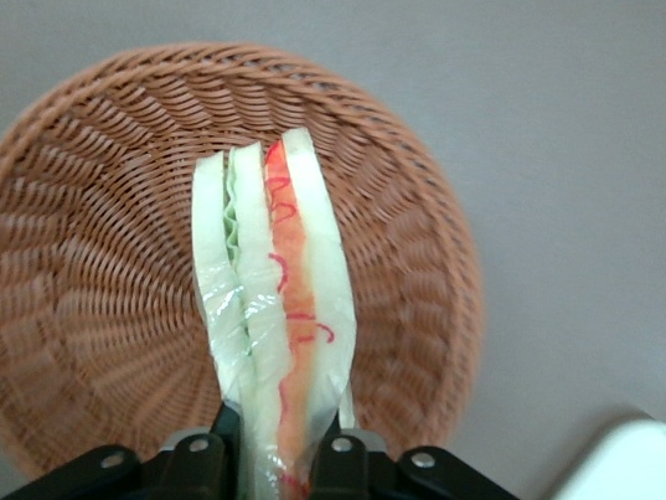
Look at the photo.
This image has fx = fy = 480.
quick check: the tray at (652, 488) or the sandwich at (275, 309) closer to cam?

the sandwich

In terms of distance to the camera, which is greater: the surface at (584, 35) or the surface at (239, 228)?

the surface at (584, 35)

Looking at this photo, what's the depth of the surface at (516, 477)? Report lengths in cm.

33.9 cm

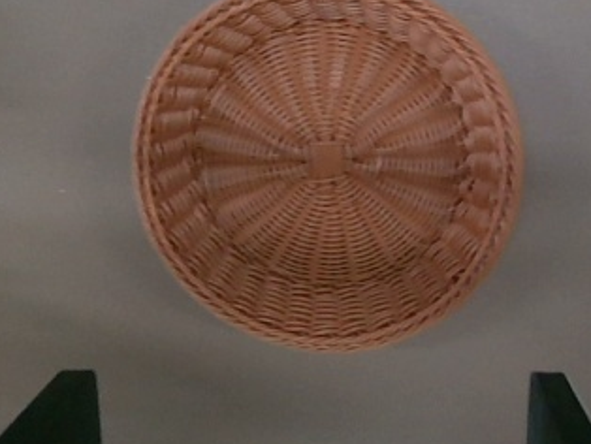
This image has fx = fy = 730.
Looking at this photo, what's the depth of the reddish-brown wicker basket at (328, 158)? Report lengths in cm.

59.2 cm

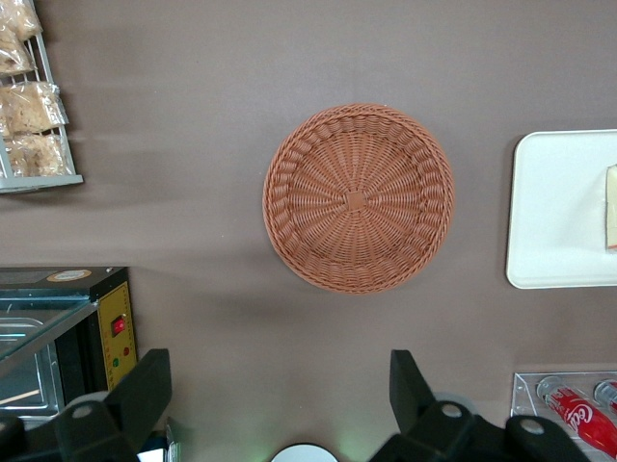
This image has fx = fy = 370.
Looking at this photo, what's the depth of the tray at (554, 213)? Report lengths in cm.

63.2 cm

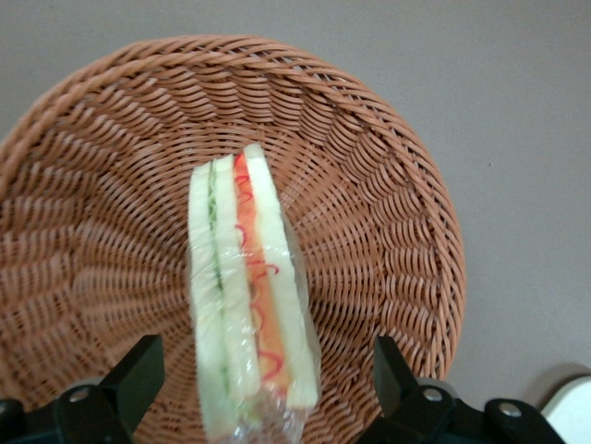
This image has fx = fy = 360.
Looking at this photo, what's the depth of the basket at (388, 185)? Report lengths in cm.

22.6 cm

